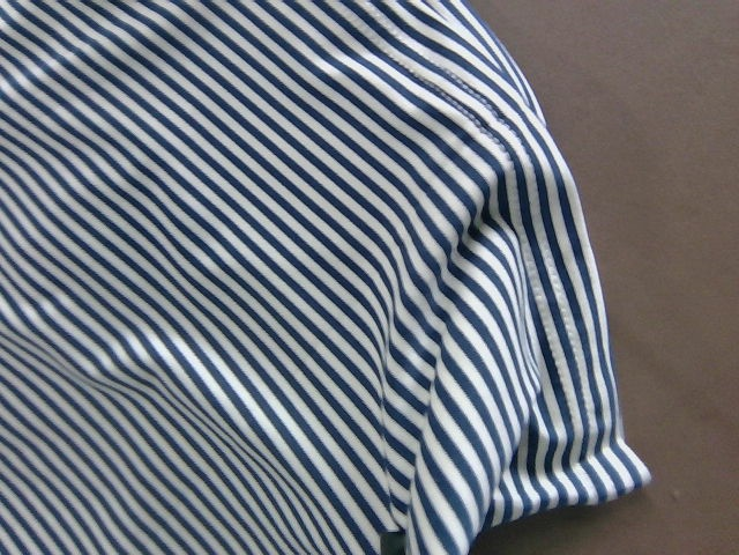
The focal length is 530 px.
Relative to the camera, the point at [118, 293] sits at a depth of 0.269 m.
Relative to the camera, the point at [702, 464] sits at a depth of 0.177 m.
Relative to the camera, the point at [567, 227] sits at a depth of 0.204 m.
